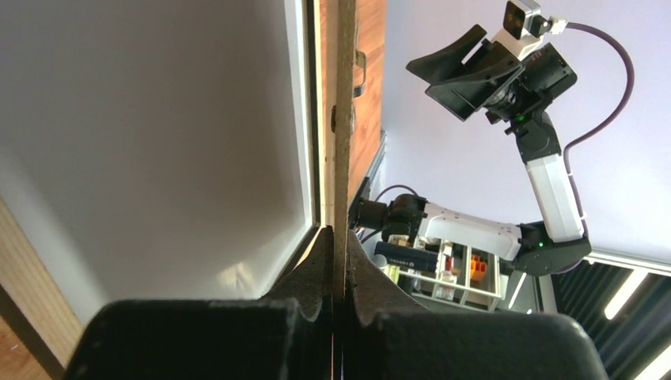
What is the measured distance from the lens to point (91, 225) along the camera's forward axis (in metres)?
0.181

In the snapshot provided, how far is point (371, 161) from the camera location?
86.2 cm

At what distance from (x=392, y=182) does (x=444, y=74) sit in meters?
0.596

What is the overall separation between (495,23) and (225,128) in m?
0.714

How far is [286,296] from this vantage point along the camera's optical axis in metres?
0.076

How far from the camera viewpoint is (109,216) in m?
0.191

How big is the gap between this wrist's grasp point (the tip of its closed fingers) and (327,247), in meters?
0.036

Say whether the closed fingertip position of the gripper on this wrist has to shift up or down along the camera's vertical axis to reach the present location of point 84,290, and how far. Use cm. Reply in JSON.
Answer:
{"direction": "down", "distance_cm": 3.6}

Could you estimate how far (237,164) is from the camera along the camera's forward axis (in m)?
0.303

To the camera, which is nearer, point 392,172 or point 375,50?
point 375,50

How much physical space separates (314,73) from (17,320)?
1.089 feet

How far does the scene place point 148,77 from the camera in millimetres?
199

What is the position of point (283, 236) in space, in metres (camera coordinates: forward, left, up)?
(0.422, 0.072, -0.053)

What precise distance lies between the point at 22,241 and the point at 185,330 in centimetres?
17.6

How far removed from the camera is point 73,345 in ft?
0.603

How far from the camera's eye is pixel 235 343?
32 mm

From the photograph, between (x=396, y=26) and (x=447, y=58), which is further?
(x=396, y=26)

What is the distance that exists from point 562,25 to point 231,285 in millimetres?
520

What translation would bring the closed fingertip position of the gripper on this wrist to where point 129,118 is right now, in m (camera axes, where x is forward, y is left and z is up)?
(0.043, 0.119, 0.060)

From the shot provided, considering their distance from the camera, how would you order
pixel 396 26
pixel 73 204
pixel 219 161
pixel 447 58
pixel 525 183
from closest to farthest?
pixel 73 204 → pixel 219 161 → pixel 447 58 → pixel 396 26 → pixel 525 183

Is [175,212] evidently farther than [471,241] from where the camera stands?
No

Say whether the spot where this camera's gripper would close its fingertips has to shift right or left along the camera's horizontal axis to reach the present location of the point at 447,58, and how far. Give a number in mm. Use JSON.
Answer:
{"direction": "right", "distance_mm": 153}

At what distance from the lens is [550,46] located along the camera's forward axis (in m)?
0.492

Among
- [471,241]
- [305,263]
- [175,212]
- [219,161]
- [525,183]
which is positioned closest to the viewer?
[305,263]

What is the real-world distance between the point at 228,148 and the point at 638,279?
13.423ft

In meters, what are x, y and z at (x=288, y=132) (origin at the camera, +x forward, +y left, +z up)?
(0.387, 0.060, 0.069)

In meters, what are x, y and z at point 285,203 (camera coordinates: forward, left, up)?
(0.412, 0.068, -0.012)
